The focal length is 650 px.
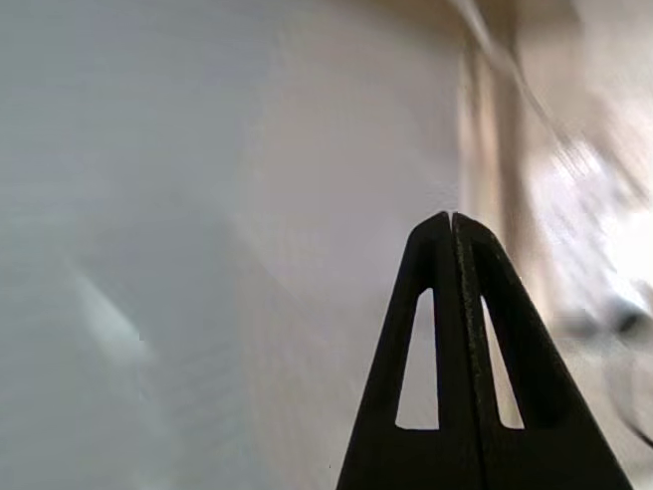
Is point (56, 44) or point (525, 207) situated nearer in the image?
point (56, 44)

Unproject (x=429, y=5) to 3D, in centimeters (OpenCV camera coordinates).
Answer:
(8.9, -20.7, 56.0)

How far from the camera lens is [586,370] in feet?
2.45

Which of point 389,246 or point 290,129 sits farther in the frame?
point 389,246

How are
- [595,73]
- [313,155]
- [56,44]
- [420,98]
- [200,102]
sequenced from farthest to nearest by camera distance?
[595,73] → [420,98] → [313,155] → [200,102] → [56,44]

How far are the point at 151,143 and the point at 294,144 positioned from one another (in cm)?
11.3

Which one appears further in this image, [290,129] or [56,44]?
[290,129]

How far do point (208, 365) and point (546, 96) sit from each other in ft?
1.88

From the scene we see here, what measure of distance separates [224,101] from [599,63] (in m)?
0.53

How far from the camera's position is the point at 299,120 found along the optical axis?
401 mm

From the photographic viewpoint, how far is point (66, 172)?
10.36 inches

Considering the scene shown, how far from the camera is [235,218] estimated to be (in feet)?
1.15

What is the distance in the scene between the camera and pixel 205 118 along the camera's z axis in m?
0.33

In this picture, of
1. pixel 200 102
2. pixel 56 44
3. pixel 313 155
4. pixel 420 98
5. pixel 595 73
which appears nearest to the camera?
pixel 56 44

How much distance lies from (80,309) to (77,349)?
16mm

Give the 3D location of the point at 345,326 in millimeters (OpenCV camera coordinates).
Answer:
(13, 55, 446)

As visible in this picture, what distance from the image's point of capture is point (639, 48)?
686mm

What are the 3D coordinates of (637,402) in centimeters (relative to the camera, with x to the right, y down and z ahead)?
(36.1, 18.4, 71.9)

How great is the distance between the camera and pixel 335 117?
1.441 feet

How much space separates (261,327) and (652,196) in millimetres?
525

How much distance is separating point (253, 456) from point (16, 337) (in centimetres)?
15.5

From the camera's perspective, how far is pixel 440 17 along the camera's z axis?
58.7 cm

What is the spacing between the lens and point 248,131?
35.9 cm
